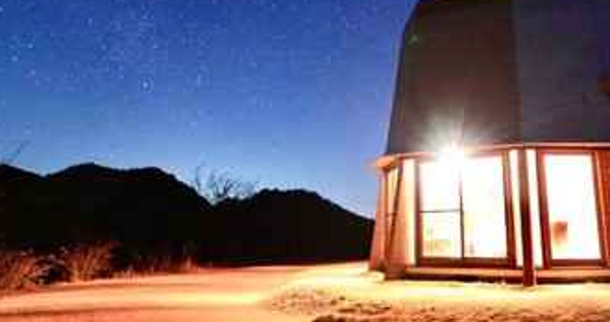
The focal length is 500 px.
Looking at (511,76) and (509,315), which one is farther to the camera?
(511,76)

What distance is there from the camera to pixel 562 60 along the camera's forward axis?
9.49m

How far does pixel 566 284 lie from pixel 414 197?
3462mm

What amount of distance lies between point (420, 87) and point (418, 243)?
3.49m

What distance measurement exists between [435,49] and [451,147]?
2705 millimetres

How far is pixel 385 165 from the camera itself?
1200 cm

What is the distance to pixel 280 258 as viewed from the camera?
29178 mm

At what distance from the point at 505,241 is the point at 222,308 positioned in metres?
5.38

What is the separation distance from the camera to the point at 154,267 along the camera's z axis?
18250 mm

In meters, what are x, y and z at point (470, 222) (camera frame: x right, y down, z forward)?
(3.59, 1.32, 10.13)

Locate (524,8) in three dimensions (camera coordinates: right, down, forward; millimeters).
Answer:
(4865, -3369, 10059)

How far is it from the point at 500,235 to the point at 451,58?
410 cm

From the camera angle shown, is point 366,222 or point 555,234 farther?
point 366,222

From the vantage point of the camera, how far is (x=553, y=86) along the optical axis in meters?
9.30

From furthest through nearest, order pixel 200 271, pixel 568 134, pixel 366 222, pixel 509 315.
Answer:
1. pixel 366 222
2. pixel 200 271
3. pixel 568 134
4. pixel 509 315

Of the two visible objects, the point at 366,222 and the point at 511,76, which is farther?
the point at 366,222

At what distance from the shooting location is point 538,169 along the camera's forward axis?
875 centimetres

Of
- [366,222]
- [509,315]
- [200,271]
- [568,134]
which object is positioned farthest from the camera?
[366,222]

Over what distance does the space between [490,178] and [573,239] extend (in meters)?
2.49

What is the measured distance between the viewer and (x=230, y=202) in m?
37.5

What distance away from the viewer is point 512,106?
9.29 m

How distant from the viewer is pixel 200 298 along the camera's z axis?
9932 mm

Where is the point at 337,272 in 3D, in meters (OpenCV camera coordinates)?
(1.00, 2.92, 13.26)
